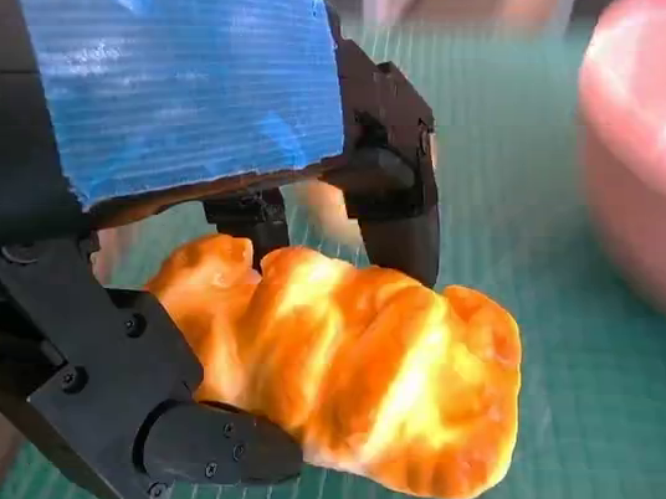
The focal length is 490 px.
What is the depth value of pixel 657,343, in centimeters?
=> 21.4 centimeters
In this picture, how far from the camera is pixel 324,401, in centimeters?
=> 10.8 centimeters
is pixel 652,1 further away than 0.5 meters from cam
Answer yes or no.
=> no
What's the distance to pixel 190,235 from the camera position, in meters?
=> 0.274 meters
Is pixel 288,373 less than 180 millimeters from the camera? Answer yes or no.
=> yes
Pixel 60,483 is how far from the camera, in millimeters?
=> 192 millimeters
